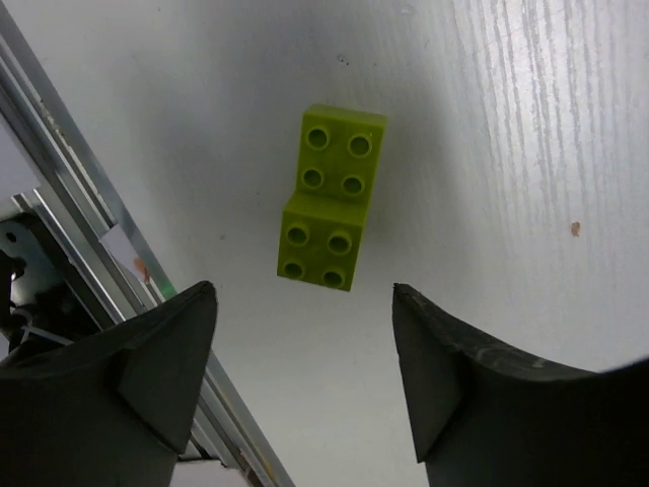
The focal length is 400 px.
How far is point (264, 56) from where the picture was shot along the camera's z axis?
0.524ft

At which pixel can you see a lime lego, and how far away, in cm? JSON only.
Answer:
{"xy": [330, 198], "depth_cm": 15.9}

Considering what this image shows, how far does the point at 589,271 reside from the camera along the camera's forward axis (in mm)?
176

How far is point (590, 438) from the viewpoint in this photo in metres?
0.045

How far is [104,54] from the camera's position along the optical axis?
17.3cm

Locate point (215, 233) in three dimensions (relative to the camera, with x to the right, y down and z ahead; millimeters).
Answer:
(-53, -7, 208)

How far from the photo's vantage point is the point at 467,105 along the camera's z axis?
153 mm

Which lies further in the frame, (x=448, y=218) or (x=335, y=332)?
(x=335, y=332)

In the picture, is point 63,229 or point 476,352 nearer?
point 476,352

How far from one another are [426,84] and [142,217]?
156mm

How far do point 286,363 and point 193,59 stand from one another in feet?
0.568

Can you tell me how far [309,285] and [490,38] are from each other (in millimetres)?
135

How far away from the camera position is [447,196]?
0.173 meters

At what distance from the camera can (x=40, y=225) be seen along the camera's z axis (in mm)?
229

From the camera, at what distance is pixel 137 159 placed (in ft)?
0.642

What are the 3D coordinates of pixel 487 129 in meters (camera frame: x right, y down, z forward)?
(0.067, -0.047, 0.156)

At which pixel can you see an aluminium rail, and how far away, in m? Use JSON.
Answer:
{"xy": [61, 193], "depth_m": 0.214}

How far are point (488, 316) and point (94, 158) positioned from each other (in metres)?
0.214

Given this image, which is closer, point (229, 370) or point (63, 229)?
point (63, 229)
